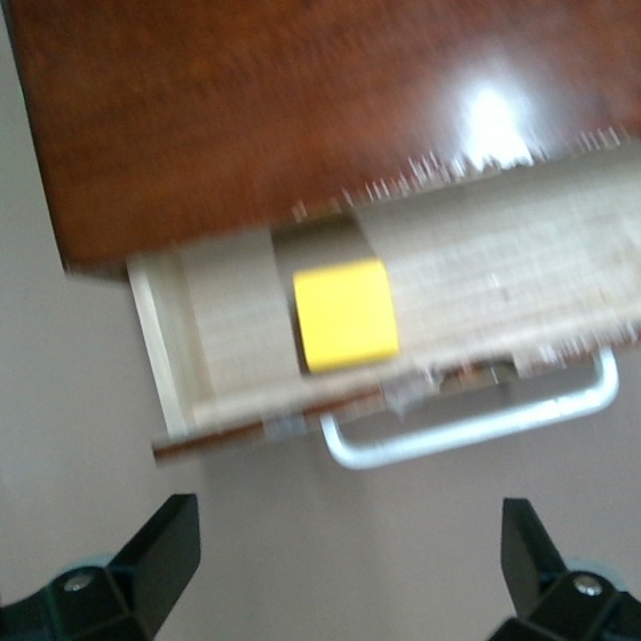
Query: For a grab at the centre of this view, which way would the grab be too far relative to the handle, left or right?
Result: left
Query: Would it be false to say the yellow block located at (346, 313) is to the left of the handle from the camera's view?
Result: no
